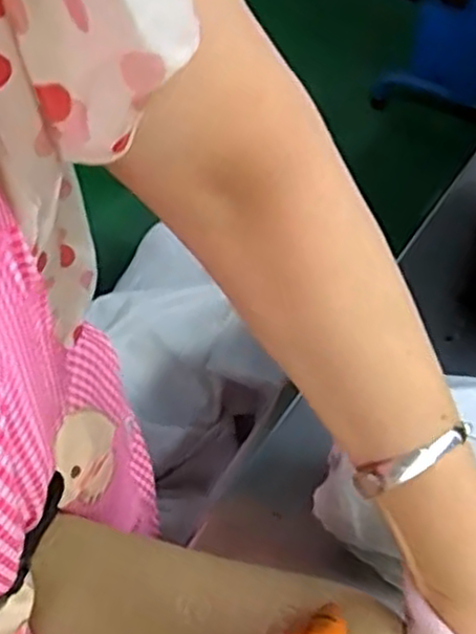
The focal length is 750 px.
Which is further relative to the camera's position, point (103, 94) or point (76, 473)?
point (76, 473)

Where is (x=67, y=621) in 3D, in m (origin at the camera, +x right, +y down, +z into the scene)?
(-0.091, 0.163, 0.395)

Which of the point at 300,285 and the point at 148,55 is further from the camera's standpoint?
the point at 300,285

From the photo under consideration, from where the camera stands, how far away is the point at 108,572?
0.39m

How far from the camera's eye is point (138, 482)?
513mm

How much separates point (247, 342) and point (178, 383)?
121 mm

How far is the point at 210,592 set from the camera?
0.37 m

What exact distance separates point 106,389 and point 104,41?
0.27m

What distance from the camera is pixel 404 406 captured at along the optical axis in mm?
290

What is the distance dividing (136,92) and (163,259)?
90.7 cm

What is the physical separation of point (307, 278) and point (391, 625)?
168 mm

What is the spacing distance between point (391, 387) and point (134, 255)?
84.2 cm

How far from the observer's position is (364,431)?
0.30m

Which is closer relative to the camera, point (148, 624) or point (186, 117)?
point (186, 117)

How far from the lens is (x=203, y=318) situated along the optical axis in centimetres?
90.5

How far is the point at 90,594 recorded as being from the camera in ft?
1.28

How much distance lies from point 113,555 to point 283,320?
18.1cm

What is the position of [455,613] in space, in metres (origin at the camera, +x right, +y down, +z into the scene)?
(0.092, 0.125, 0.311)

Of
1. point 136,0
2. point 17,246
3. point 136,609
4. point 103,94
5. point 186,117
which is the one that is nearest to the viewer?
point 136,0

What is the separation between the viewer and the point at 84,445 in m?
0.40

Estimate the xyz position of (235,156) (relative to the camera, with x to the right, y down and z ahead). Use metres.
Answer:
(-0.001, -0.055, 0.263)

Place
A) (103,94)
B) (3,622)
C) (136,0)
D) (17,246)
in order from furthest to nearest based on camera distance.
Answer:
(3,622) → (17,246) → (103,94) → (136,0)

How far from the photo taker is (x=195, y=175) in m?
0.27
